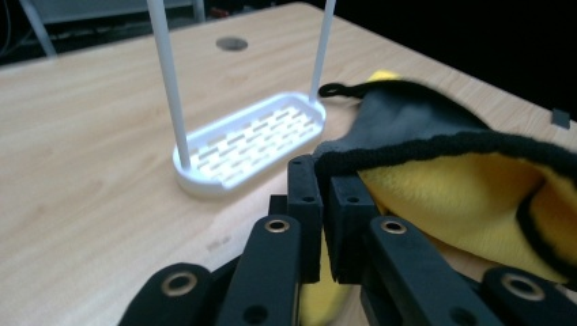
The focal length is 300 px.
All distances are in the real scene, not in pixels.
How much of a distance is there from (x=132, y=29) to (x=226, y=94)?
1845 mm

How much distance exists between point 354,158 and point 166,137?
248mm

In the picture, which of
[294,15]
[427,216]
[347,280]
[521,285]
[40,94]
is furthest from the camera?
[294,15]

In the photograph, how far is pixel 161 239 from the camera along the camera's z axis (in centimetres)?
22.2

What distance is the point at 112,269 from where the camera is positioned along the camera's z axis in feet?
0.665

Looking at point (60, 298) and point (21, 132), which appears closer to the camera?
point (60, 298)

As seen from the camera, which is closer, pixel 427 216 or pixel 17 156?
pixel 427 216

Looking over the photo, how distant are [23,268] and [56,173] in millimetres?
87

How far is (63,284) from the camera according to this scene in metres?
0.193

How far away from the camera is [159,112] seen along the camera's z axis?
1.065 feet

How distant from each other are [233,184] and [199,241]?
0.171 feet

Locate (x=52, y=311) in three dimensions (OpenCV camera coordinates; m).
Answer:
(-0.146, 0.092, 0.181)

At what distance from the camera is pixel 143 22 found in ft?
6.060

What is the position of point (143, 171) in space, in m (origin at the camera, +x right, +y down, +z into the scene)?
(-0.130, 0.008, 0.264)

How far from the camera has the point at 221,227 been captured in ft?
0.769

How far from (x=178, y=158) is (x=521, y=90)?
0.600m

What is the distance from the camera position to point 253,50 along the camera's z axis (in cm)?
45.1

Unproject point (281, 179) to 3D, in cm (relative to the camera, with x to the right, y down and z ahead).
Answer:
(-0.7, 1.5, 27.6)

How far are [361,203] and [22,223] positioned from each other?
261mm

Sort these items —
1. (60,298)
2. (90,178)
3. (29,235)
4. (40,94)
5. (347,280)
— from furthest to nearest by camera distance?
(40,94) → (90,178) → (29,235) → (60,298) → (347,280)

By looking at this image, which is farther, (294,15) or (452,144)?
(294,15)

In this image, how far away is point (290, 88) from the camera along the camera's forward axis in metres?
0.387

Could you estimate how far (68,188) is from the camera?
0.799 feet
